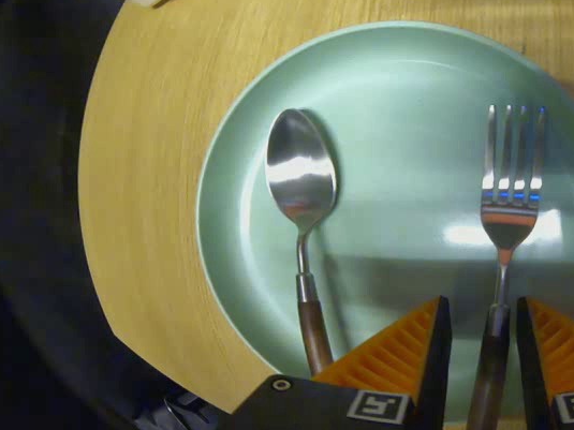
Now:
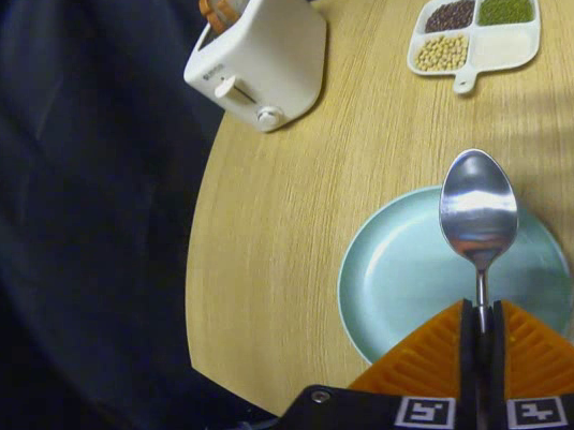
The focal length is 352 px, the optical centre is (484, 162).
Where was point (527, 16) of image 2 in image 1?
out of view
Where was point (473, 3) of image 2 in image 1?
out of view
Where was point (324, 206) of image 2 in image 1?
[197, 90]
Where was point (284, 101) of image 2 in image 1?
out of view
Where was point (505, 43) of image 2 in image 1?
out of view
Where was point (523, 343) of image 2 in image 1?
on the gripper
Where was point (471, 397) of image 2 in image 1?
on the gripper
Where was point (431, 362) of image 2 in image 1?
on the gripper
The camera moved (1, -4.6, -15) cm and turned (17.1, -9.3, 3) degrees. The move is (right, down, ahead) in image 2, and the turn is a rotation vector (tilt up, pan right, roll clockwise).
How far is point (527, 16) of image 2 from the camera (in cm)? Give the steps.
In image 1: out of view, so can't triangulate
Estimated depth: about 41.3 cm
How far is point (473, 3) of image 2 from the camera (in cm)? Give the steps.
In image 1: out of view, so can't triangulate
Estimated depth: about 45.3 cm
